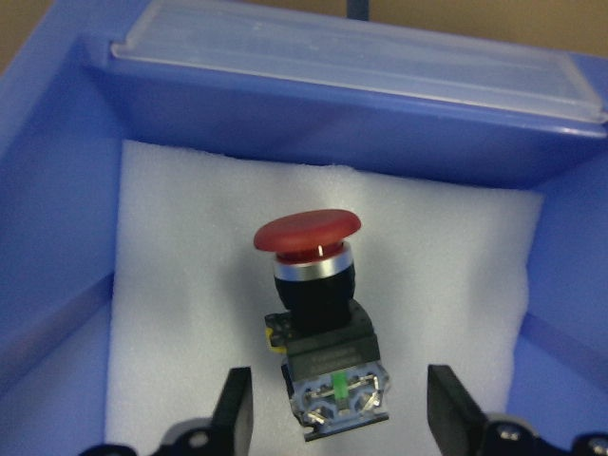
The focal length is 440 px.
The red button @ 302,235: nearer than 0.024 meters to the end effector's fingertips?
no
